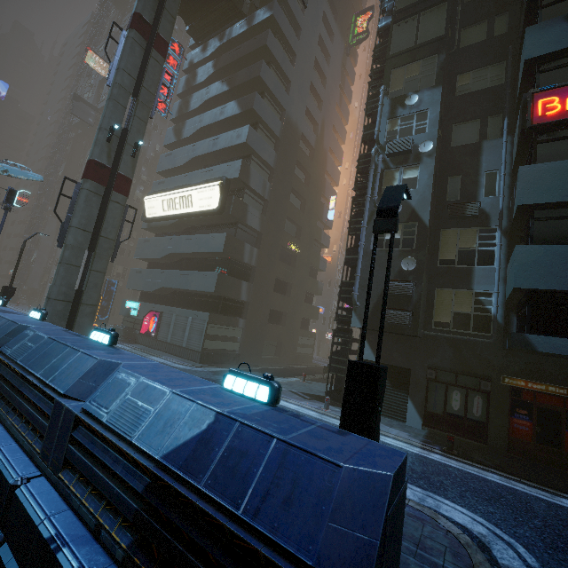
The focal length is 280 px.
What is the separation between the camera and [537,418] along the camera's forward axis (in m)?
10.9

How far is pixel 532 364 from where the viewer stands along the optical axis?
11.2m

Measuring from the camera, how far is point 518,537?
19.4 ft

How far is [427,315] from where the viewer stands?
532 inches

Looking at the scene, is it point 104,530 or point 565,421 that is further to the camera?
point 565,421

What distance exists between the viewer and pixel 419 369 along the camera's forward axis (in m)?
13.2

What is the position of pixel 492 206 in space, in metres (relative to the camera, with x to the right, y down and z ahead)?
(9.59, -3.58, 13.09)

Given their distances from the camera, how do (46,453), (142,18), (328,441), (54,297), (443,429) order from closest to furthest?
(328,441) → (46,453) → (443,429) → (54,297) → (142,18)

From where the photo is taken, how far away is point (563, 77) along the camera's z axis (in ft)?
34.3

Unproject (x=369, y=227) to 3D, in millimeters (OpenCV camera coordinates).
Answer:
(4368, -2874, 14484)

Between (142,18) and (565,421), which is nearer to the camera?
(565,421)

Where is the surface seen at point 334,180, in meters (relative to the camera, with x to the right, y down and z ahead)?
(6.31, -13.02, 35.75)

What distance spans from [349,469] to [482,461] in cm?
994

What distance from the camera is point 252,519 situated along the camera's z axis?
3.12 m

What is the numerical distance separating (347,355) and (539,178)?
1074cm

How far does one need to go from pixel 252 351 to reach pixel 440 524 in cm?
1931

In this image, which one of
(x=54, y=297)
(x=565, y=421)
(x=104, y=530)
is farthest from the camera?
(x=54, y=297)

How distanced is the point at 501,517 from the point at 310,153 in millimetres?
31811

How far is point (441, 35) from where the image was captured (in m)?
14.9

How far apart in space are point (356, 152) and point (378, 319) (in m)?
45.8

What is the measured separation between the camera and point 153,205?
26.4 m

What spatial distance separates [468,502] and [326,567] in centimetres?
653
